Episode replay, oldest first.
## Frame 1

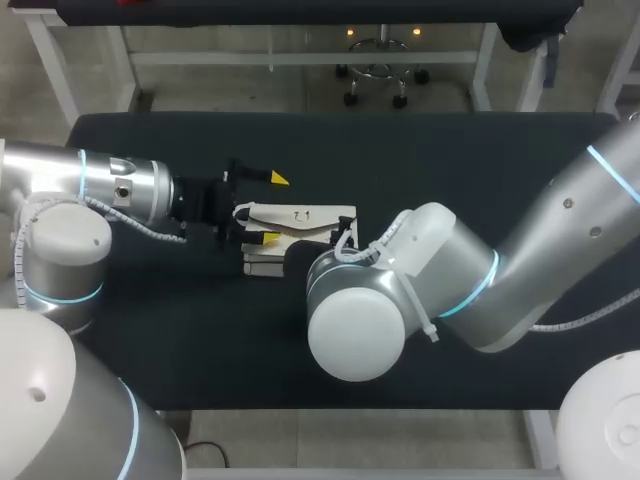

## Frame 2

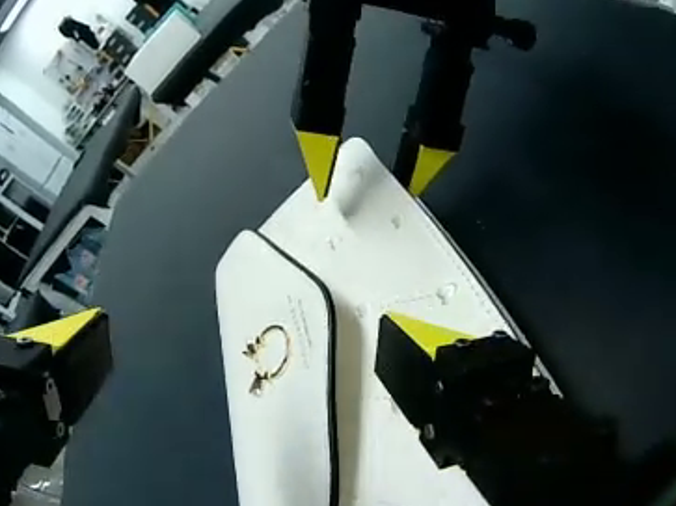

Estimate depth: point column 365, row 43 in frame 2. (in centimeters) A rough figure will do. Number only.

40

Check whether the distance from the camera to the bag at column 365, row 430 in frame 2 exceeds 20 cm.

No

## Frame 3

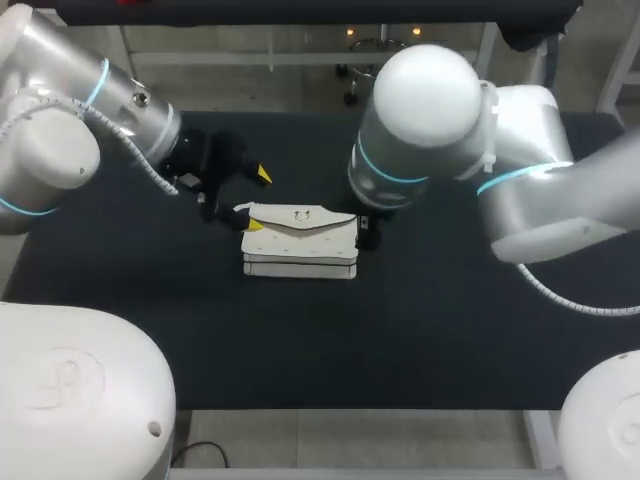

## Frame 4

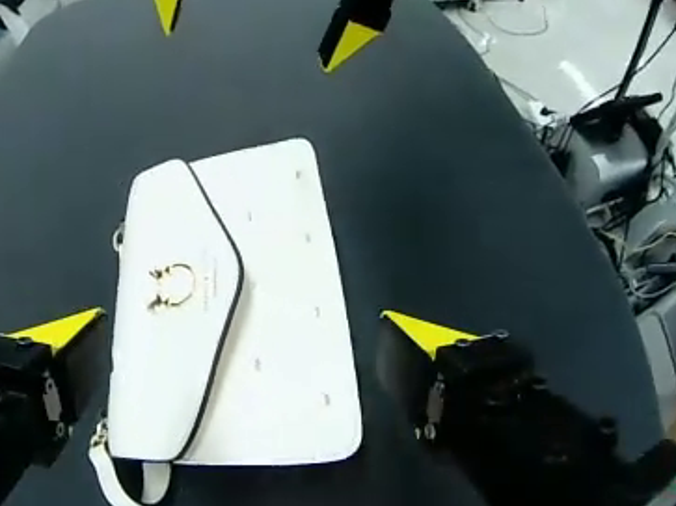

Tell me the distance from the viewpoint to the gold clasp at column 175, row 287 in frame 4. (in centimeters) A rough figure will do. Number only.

21

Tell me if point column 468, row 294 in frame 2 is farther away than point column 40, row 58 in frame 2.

No

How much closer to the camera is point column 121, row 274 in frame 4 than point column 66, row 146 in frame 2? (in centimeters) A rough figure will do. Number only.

379

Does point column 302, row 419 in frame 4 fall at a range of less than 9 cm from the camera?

No

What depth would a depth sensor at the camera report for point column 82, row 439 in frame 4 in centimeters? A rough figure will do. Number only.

21

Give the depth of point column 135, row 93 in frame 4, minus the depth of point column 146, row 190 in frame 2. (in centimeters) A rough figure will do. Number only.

-28

